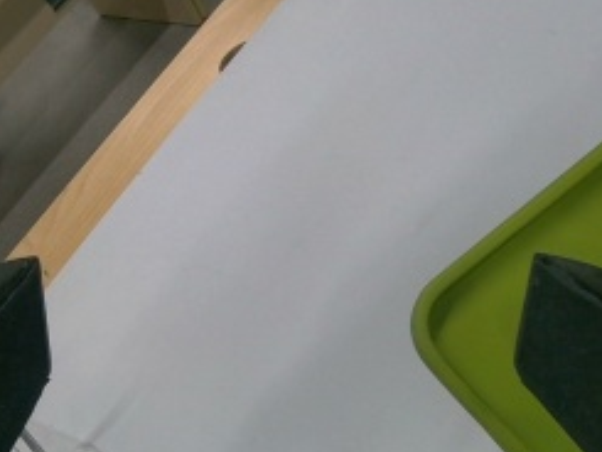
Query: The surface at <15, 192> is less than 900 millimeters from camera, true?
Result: no
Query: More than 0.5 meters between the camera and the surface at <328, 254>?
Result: no
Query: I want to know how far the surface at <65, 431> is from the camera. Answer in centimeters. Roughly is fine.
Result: 29 centimeters
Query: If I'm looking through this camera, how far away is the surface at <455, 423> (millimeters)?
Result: 237 millimeters
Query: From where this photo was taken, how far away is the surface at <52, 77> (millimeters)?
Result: 1820 millimeters
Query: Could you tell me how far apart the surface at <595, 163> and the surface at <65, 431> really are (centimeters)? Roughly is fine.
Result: 29 centimeters
